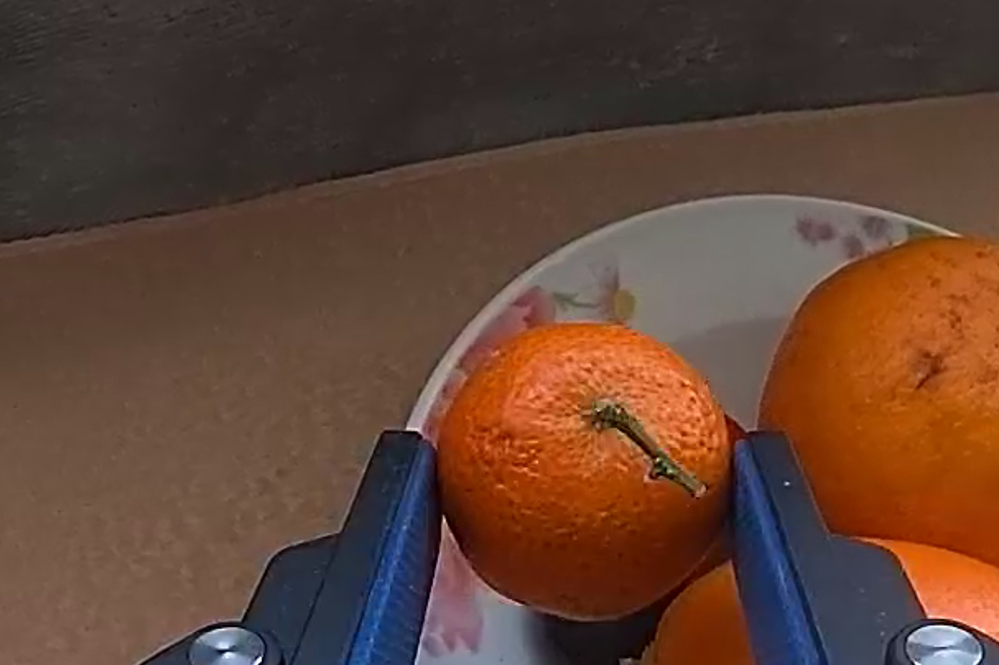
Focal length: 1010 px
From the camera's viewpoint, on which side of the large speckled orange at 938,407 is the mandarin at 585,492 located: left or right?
left
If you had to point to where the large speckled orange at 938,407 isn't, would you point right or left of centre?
left
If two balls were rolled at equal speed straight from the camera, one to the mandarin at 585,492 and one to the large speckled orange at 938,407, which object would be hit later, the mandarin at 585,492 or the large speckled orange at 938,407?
the large speckled orange
